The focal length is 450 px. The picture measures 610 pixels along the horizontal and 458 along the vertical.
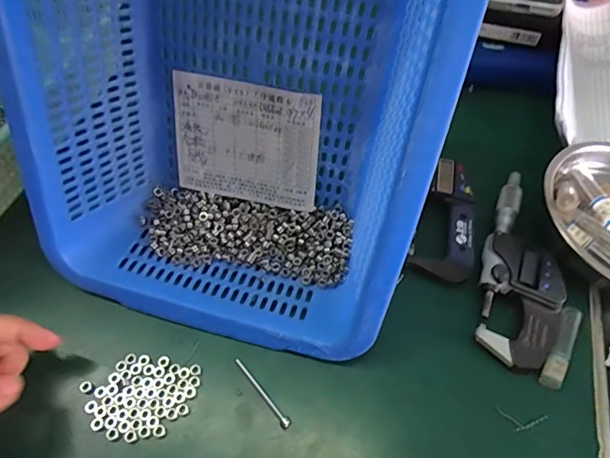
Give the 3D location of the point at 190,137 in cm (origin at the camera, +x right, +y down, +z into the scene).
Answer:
(-8.5, -6.8, 33.6)

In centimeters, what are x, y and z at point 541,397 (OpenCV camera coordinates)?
(15.4, 10.9, 29.4)

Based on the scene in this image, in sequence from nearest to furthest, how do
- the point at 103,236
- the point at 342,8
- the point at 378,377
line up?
the point at 342,8 < the point at 378,377 < the point at 103,236

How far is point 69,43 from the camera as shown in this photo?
0.900 ft

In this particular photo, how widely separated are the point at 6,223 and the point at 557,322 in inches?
16.42

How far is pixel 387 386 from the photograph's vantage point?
0.299 meters

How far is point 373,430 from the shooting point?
0.957 feet

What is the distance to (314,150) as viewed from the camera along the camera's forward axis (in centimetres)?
31.2

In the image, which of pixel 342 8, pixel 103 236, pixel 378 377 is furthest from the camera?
pixel 103 236

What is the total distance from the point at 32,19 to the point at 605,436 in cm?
41.3

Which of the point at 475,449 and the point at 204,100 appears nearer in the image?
the point at 475,449

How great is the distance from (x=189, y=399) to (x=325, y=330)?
98mm

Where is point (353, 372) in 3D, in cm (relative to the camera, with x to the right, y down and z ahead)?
(3.2, 9.6, 30.2)

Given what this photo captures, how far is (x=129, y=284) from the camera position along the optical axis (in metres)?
0.322

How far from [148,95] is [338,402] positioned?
25.3 centimetres

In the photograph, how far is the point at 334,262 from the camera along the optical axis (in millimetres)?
330

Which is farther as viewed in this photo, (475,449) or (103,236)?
(103,236)

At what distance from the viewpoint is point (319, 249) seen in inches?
13.20

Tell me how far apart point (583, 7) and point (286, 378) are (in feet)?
1.781

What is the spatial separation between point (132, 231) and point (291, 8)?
7.81 inches

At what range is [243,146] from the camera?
327 millimetres

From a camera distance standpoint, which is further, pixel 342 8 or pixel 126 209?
pixel 126 209

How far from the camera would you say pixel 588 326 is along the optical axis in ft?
1.056
